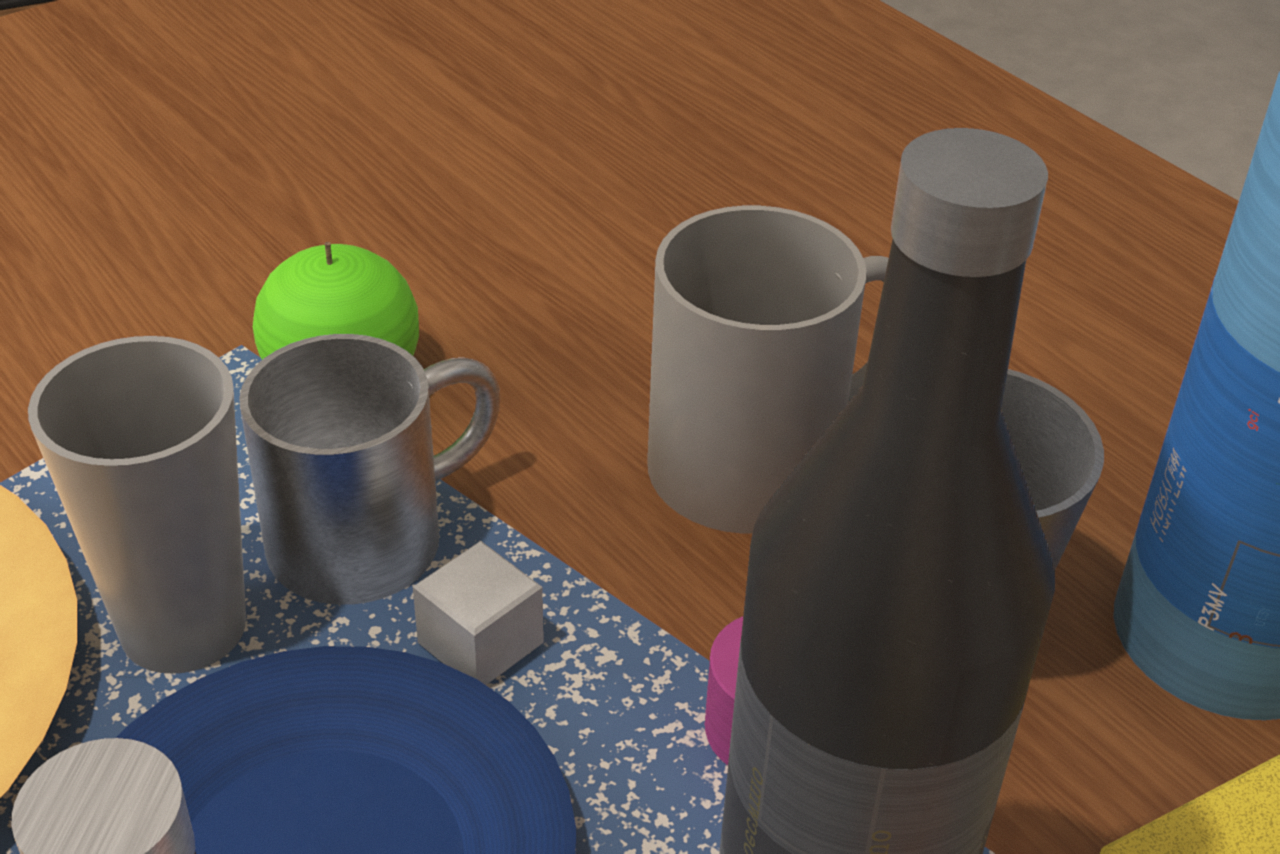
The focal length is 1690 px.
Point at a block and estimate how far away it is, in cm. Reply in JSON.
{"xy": [479, 613], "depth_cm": 61.0}
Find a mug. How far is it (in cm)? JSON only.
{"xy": [745, 374], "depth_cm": 63.7}
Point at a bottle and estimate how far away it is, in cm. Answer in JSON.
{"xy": [903, 550], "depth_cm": 38.6}
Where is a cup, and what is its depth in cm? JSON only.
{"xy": [155, 503], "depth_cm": 56.2}
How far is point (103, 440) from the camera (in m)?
0.607
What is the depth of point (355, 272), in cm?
71.1
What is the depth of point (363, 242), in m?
0.838
